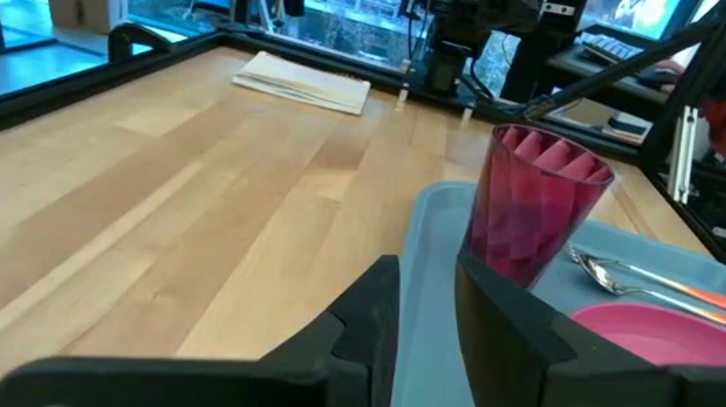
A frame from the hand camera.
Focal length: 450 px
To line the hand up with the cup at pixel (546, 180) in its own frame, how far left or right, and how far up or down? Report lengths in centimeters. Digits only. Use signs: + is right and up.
[9.7, -3.3]

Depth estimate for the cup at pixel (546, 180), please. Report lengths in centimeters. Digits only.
29.5

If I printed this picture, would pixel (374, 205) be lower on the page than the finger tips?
no

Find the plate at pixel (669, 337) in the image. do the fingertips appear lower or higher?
higher

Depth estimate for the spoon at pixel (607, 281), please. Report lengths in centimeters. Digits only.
39.4

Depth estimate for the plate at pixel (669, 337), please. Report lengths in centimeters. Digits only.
32.6

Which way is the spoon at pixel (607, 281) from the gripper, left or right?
right

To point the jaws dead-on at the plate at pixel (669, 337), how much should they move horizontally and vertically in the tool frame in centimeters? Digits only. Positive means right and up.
[20.0, -15.3]

